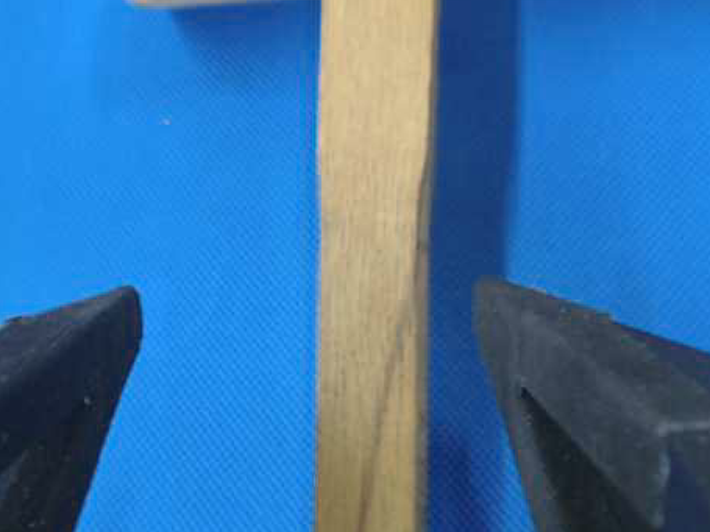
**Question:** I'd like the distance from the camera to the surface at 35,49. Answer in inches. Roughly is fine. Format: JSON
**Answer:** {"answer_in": 10}

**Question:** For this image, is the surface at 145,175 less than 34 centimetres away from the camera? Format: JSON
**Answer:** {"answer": true}

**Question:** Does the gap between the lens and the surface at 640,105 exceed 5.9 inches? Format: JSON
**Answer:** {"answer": true}

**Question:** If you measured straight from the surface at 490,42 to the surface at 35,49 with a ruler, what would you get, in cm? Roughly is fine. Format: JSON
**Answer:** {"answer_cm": 11}

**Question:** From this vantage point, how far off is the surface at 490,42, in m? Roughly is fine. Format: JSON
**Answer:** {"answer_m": 0.22}

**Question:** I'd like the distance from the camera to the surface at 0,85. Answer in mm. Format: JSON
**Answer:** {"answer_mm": 245}

